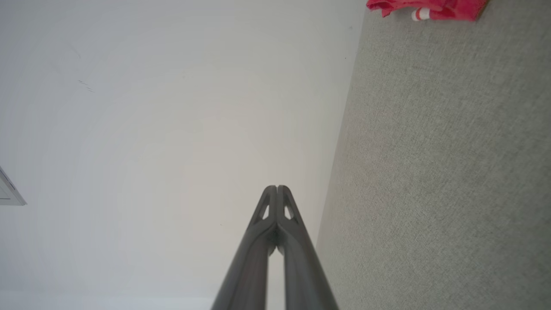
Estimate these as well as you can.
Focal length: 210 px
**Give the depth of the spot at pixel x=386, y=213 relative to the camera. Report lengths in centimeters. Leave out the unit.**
21.9

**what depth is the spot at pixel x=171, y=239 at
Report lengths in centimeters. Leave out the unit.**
73.2

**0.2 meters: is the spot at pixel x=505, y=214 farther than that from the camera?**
No

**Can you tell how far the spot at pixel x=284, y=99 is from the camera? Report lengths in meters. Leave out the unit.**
0.551

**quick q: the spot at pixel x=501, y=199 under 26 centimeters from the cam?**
Yes

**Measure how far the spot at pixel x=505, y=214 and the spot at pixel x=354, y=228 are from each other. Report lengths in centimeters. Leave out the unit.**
19.9

